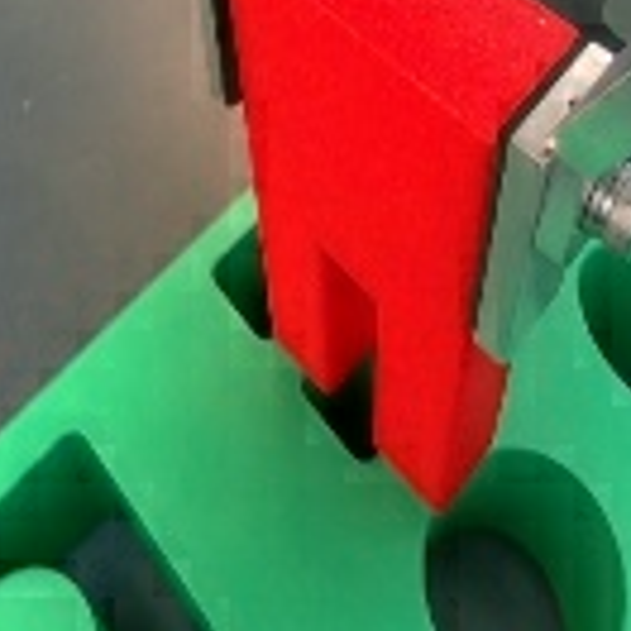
Need the farther of the surface at column 313, row 26 and the surface at column 293, row 533 from the camera. Reply in plain English.
=> The more distant is the surface at column 293, row 533.
If you stretched a string from the surface at column 499, row 40 straight to the surface at column 313, row 26, how long would it be? Use cm. A rough figure will do. Reply in plain English.
=> Straight line: 3 cm.
Compute the depth difference, the surface at column 212, row 494 minus the surface at column 308, row 136. Use cm. A rough figure will do. Reply in plain English.
=> Approximately 6 cm.
How far from the camera would you say the surface at column 523, row 595 is? Use cm. A rough figure will do. Reply in plain English.
=> That's 24 cm.
Checking: how far is the surface at column 308, row 136 from the surface at column 523, row 595? Use cm. A rough figure will do. Reply in plain English.
=> Close to 15 cm.
Is the surface at column 499, row 40 more distant from the camera than 20 cm? Write 1 for yes and 0 for no.
=> 0
Estimate the distance between the camera and the surface at column 112, row 432. Use cm. A rough figure will do. Reply in plain English.
=> I'd say 21 cm.
